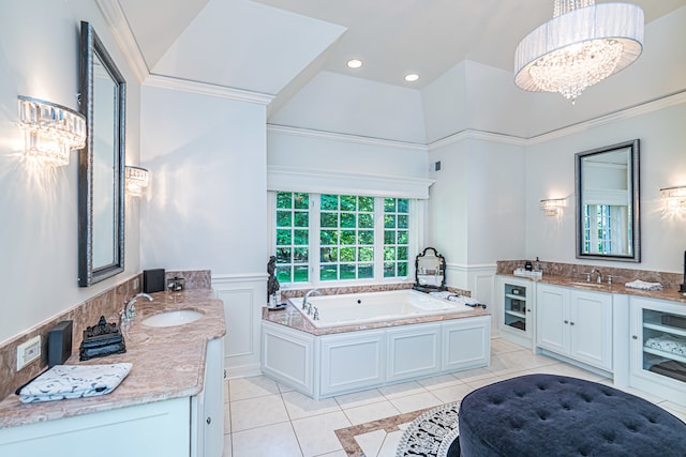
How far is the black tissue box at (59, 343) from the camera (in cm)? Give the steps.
Edge pixels: (60, 322), (58, 365)
Actual size ≈ 17.3 cm
Size in pixels = sqrt((60 - 58)^2 + (365 - 322)^2) = 43 px
Focal length ≈ 320 px
Distance = focal length * actual size / size in pixels = 320 * 17.3 / 43 = 128.7 cm
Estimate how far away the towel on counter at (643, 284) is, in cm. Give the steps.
Edge pixels: (625, 283), (662, 288)
Actual size ≈ 38.2 cm
Size in pixels = sqrt((662 - 625)^2 + (288 - 283)^2) = 37 px
Distance = focal length * actual size / size in pixels = 320 * 38.2 / 37 = 330.4 cm
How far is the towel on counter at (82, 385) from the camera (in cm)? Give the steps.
Edge pixels: (24, 386), (127, 376)
Actual size ≈ 35.6 cm
Size in pixels = sqrt((127 - 24)^2 + (386 - 376)^2) = 103 px
Distance = focal length * actual size / size in pixels = 320 * 35.6 / 103 = 110.6 cm
